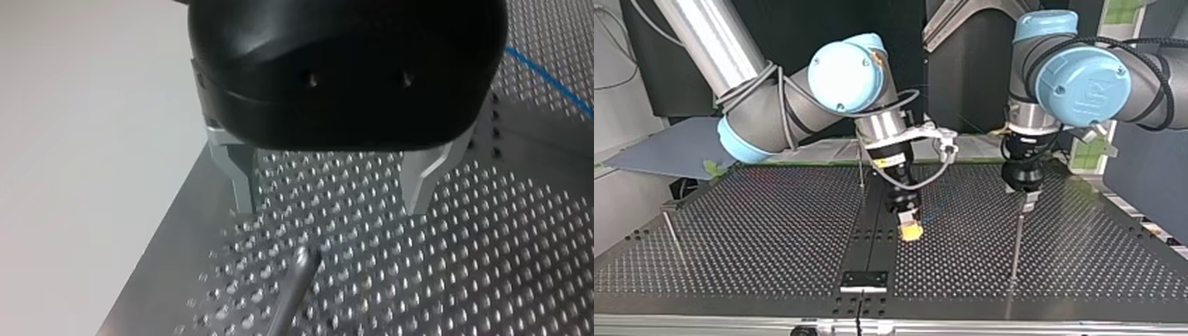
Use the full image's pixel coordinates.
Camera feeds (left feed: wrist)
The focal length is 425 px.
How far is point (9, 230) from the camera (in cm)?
32.0
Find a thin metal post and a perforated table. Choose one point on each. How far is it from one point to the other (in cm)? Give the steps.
Thin metal post: pixel (293, 290), depth ≈ 19.5 cm
Perforated table: pixel (490, 267), depth ≈ 37.8 cm
Difference in the image plane ≈ 17.3 cm
Depth difference = 37.8 − 19.5 = 18.3 cm
Distance = √(difference in the image plane² + depth difference²) = √(17.3² + 18.3²) = 25.2 cm
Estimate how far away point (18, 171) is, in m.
0.35
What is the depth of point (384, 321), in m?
0.33
